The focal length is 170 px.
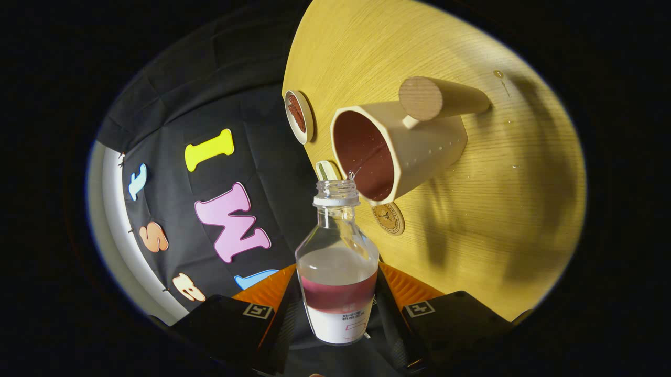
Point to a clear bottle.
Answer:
(338, 262)

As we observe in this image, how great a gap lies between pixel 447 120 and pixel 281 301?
0.190 meters

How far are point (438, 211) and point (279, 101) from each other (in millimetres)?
940

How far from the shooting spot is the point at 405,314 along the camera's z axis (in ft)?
0.207

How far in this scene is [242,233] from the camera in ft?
2.106

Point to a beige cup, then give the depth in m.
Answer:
(393,149), 0.080 m

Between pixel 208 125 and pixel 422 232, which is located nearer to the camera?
pixel 422 232

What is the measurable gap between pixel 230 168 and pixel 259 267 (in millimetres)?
527

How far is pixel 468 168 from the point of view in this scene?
5.54 inches

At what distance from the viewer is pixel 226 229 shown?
0.624 meters

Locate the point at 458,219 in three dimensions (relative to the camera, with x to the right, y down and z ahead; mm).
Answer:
(147, 34, 175)

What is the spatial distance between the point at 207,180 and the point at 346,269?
82.0cm

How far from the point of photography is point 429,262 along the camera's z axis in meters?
0.250

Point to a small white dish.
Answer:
(299, 116)

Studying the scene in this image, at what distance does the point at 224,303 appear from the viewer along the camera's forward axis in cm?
6.0

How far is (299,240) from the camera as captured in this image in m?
0.705

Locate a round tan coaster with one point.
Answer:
(389, 219)

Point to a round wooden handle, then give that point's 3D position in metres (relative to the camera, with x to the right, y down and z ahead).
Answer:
[420,98], at (0.032, -0.044, 0.052)

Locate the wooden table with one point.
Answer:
(498,209)

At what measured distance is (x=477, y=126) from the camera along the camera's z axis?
0.110 m

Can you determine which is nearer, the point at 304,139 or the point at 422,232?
the point at 422,232

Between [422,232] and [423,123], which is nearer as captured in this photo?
[423,123]

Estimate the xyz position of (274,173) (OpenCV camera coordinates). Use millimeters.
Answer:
(-285, -110, 709)
